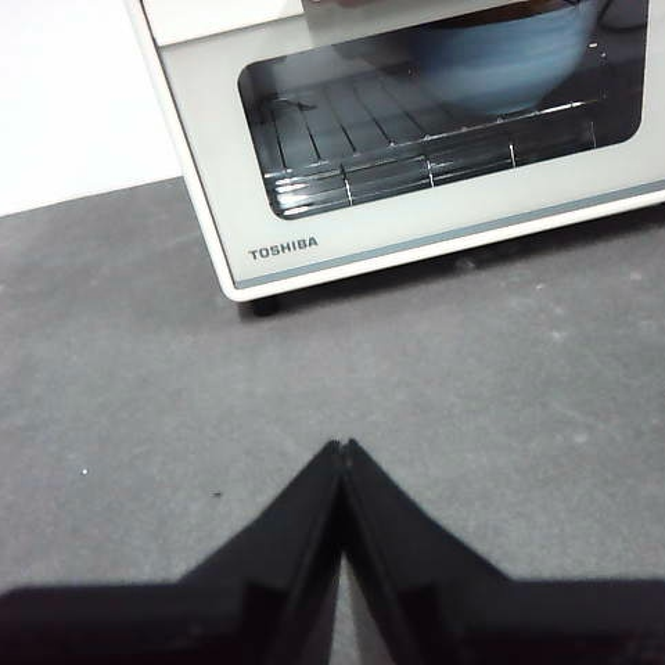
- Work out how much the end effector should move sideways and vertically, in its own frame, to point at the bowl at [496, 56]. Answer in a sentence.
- Move 8.3 cm right and 9.2 cm up.
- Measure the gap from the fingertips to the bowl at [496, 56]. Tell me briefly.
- 28.3 cm from the fingertips.
